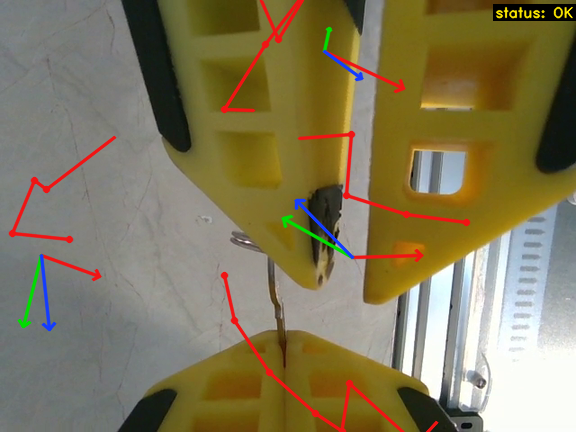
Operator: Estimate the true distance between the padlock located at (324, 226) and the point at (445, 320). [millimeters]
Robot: Approx. 297 mm
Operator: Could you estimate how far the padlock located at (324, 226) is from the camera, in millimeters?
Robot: Approx. 64 mm
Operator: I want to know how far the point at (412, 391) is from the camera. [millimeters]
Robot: Approx. 62 mm
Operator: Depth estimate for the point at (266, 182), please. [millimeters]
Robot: Approx. 65 mm
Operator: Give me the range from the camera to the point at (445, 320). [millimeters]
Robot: Approx. 312 mm
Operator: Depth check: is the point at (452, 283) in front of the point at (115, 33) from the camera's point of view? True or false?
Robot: False
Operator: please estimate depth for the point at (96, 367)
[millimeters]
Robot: Approx. 285 mm
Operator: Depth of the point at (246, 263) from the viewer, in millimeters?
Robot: Approx. 287 mm
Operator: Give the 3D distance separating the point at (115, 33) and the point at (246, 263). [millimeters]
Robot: Approx. 196 mm
